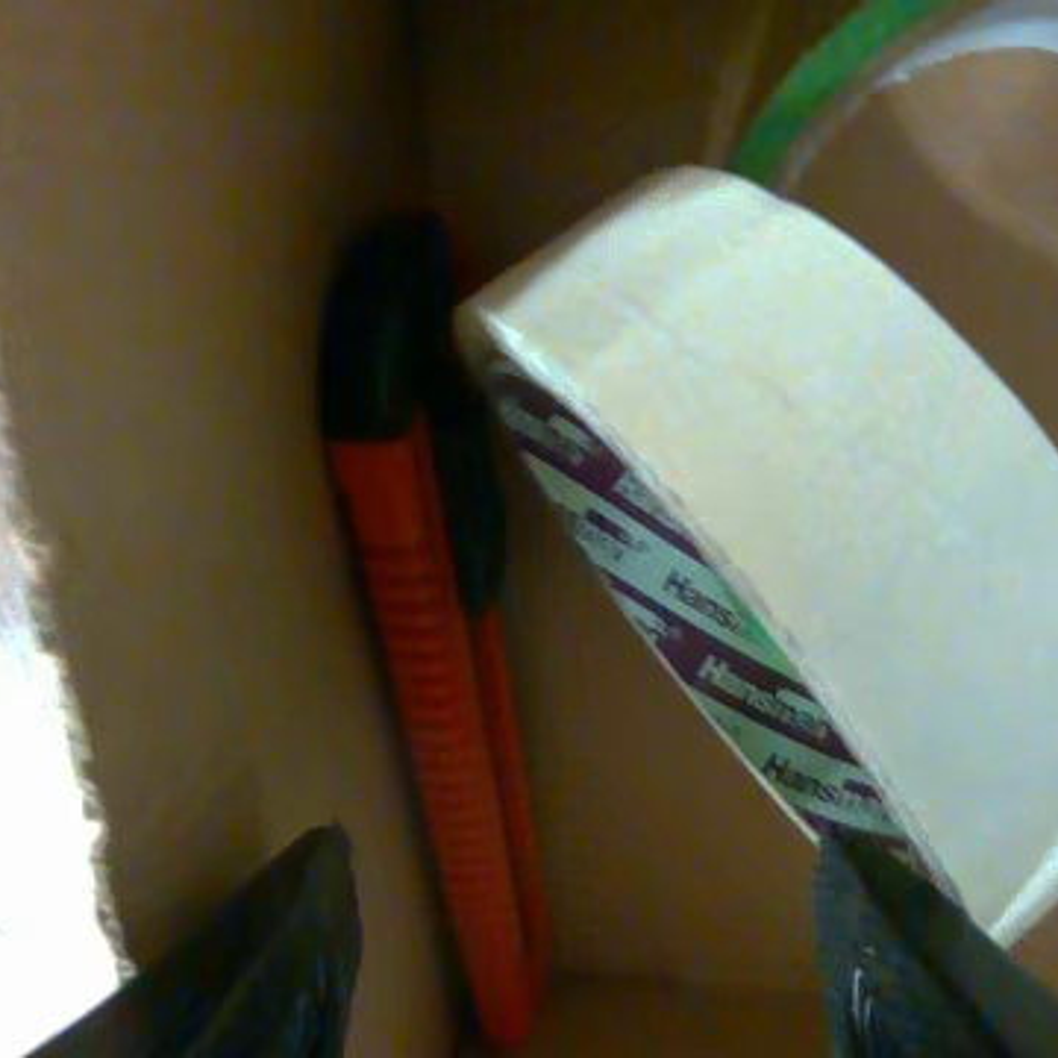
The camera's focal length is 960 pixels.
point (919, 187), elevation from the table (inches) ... 0.0
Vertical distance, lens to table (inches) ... 6.0
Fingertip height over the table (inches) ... 3.0
